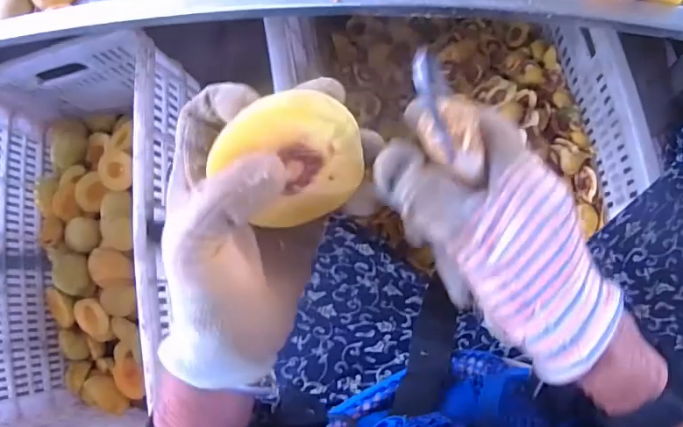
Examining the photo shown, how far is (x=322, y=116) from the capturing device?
0.225 metres

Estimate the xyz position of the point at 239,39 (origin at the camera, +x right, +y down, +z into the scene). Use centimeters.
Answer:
(-17.3, -29.4, 86.5)

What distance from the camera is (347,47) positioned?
30.87 inches

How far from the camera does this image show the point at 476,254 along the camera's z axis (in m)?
0.217

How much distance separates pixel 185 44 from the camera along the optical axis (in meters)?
0.903

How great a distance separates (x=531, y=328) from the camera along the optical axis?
0.217 metres

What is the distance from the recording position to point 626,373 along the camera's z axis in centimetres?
21.5

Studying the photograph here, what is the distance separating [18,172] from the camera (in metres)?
0.757

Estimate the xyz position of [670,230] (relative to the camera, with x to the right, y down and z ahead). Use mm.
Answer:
(250, 14, 355)

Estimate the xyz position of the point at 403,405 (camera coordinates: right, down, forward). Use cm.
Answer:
(4.2, 13.1, 35.1)

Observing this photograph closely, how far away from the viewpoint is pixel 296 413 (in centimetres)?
30.5

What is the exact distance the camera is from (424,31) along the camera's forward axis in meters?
0.779
